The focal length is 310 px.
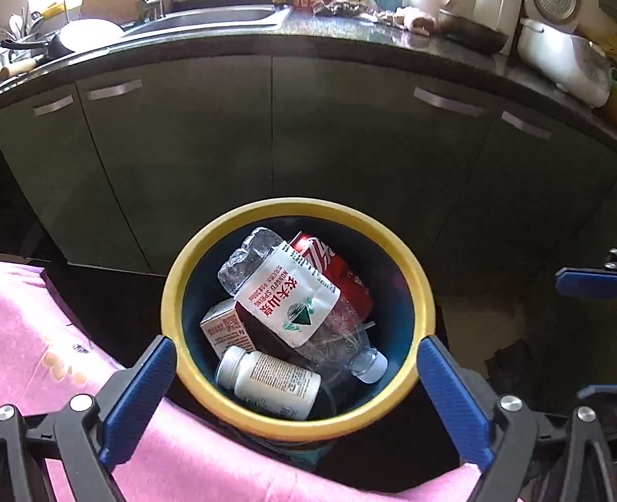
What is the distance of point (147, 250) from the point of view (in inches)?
32.70

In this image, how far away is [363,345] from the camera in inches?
11.04

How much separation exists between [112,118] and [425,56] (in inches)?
23.40

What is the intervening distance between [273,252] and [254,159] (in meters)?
0.382

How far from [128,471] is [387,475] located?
0.783m

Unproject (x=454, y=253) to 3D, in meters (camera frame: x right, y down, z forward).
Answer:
(0.397, 0.005, 0.771)

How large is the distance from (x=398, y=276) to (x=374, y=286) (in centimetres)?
4.4

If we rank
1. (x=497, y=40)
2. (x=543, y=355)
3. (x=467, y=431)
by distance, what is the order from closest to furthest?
(x=467, y=431) → (x=497, y=40) → (x=543, y=355)

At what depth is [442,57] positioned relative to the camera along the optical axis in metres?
0.393

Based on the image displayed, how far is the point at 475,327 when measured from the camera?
970 mm

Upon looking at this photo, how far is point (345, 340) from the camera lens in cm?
26.4

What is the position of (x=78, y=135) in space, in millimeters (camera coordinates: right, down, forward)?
(-511, -263, 511)

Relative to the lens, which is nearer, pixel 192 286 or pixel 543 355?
pixel 192 286

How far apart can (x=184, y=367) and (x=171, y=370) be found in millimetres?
112

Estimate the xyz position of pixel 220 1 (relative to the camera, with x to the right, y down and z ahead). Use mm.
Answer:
(-268, -798, 711)

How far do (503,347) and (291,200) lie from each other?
103.3cm

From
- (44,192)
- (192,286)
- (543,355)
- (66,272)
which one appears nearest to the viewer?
(192,286)

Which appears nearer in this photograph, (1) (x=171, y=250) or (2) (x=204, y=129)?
(2) (x=204, y=129)

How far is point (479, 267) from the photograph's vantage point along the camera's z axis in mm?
817

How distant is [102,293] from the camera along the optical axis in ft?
2.964

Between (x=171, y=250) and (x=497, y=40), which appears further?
(x=171, y=250)

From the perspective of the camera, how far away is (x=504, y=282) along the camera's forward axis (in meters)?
0.869

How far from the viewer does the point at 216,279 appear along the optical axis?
0.296m
